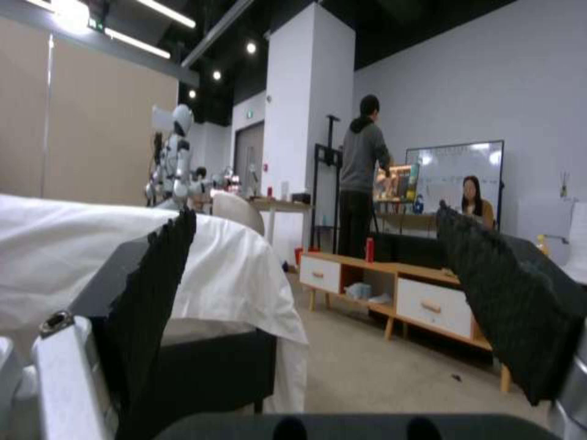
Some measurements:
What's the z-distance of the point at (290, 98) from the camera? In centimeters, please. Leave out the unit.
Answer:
483.0
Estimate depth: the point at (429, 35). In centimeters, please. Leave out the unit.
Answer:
498.1
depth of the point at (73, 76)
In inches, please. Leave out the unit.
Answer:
130.1
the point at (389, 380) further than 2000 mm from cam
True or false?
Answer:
false
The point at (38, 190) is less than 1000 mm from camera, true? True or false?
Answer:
false
